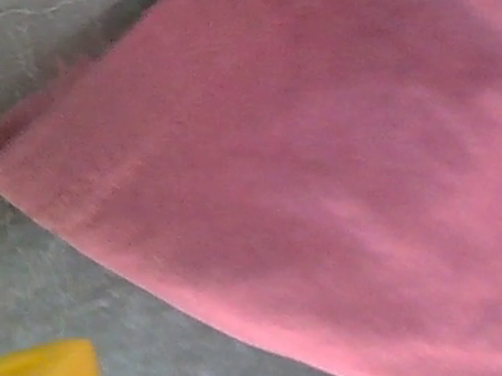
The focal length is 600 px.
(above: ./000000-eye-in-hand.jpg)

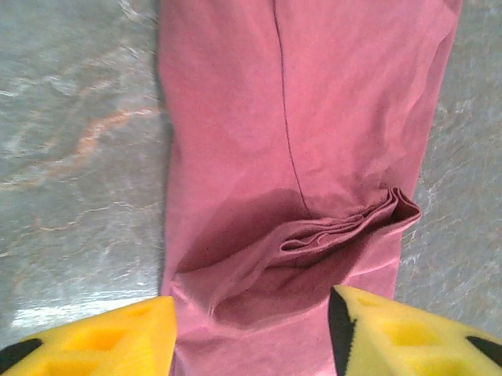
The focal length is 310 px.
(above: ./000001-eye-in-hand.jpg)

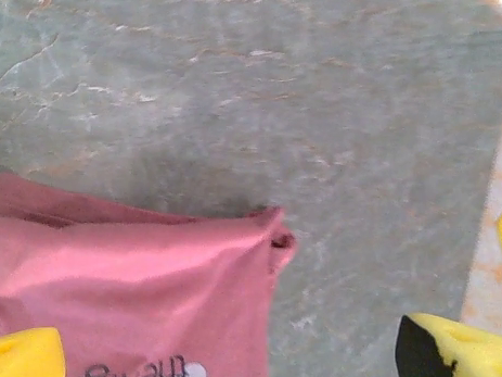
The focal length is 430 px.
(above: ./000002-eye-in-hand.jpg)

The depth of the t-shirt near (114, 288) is 23.1 cm.
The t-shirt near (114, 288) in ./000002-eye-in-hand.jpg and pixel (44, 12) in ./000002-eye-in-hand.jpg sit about 15.1 cm from each other.
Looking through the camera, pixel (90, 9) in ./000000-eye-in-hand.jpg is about 11.9 cm away.
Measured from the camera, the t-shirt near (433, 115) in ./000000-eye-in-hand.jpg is 13.5 cm away.
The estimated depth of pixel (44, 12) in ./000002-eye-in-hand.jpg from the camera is 21.1 cm.
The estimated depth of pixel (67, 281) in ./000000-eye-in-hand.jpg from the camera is 13.3 cm.
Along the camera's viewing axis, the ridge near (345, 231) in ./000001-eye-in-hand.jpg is 22.1 cm out.
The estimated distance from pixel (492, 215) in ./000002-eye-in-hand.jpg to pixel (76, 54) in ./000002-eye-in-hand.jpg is 65.2 cm.
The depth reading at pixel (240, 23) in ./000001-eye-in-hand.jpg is 17.1 cm.
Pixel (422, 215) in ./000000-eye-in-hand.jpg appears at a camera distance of 14.2 cm.
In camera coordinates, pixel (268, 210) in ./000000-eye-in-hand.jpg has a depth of 13.2 cm.
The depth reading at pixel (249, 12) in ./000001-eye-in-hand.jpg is 17.1 cm.
